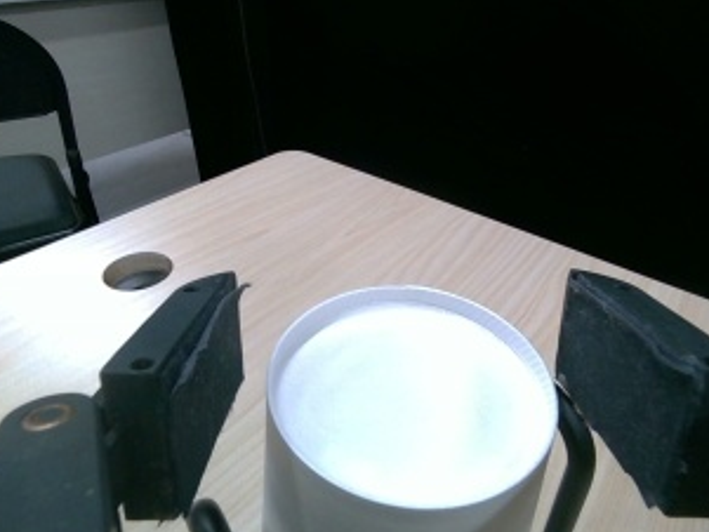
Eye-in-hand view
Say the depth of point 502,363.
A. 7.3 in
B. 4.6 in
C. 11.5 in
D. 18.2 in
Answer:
B
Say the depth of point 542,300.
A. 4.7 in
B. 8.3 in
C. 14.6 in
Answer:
C
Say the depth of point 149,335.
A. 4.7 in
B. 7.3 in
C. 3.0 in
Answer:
C
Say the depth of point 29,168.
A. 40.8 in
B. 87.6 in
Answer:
A
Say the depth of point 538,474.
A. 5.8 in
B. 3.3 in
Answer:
B
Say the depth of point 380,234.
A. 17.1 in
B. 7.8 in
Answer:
A
